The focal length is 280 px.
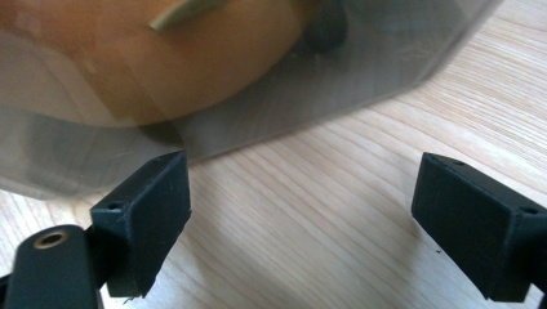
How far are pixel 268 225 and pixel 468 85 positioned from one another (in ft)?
0.375

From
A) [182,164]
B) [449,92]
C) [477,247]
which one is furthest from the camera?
[449,92]

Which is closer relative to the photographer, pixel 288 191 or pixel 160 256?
pixel 160 256

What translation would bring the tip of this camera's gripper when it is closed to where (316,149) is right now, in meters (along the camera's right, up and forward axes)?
(0.009, 0.008, 0.005)

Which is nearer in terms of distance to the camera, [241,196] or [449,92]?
[241,196]

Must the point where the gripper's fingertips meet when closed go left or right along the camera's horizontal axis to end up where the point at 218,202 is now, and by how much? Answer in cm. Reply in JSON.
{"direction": "left", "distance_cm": 3.0}

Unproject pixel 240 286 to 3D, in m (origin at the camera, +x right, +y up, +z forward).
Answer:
(-0.011, -0.044, 0.093)

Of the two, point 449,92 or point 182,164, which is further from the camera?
point 449,92

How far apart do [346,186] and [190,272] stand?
0.065 m

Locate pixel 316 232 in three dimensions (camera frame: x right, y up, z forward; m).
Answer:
(0.016, -0.028, 0.101)

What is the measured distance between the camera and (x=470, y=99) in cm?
12.7

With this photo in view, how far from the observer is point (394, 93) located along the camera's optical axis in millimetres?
125

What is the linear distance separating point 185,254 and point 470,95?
0.459 feet

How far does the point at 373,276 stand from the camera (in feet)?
0.305

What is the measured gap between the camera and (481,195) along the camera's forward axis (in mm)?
65

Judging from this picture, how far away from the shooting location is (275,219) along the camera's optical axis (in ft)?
0.340

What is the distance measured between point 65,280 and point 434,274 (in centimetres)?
10.2

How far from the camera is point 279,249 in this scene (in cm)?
9.8

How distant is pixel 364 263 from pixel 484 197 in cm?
4.5

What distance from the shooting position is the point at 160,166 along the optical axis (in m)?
0.079

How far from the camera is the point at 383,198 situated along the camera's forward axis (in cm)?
10.6

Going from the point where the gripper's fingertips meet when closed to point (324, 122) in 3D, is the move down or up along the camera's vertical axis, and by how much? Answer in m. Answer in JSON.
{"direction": "up", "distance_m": 0.020}

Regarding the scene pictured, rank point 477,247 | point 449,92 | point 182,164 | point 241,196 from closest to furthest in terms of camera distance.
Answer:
1. point 477,247
2. point 182,164
3. point 241,196
4. point 449,92

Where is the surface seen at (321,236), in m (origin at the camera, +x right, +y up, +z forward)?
(0.017, -0.029, 0.100)

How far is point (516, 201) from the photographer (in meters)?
0.061

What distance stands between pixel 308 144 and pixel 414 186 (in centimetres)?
4.4

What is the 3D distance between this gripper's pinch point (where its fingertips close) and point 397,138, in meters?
0.047
